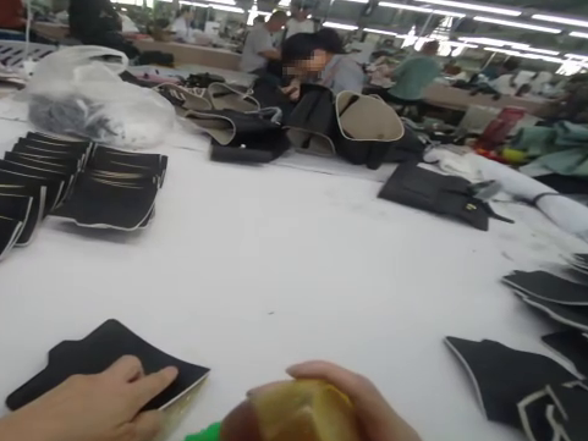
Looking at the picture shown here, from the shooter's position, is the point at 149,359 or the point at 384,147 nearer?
the point at 149,359

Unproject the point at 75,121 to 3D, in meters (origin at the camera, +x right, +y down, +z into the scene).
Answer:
(-0.480, -0.294, 0.762)

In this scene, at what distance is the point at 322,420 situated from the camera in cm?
20.1

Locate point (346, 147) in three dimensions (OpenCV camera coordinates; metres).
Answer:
(0.119, -0.248, 1.066)

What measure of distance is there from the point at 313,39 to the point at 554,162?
1.253 meters

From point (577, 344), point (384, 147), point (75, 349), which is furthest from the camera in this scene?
point (384, 147)

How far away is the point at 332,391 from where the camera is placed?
0.225 meters

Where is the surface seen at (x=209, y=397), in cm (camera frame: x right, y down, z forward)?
(-7.3, 20.3, 31.1)

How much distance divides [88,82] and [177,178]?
0.350 m

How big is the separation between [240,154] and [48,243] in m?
0.534

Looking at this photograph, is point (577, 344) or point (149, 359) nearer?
point (149, 359)

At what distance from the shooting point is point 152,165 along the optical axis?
65.8cm

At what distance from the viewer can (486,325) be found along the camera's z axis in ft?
1.799

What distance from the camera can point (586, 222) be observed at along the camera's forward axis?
3.310ft

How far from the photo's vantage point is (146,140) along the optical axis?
2.731 ft

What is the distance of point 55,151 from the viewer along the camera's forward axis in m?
0.597

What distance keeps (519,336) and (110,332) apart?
48.6cm

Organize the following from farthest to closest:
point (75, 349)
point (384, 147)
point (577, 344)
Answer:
point (384, 147)
point (577, 344)
point (75, 349)

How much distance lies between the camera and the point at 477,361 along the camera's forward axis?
47.0 centimetres

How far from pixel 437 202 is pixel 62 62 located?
2.902ft

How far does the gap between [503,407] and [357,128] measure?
956 millimetres

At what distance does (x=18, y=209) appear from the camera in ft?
1.343

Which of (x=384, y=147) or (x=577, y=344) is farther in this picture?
(x=384, y=147)
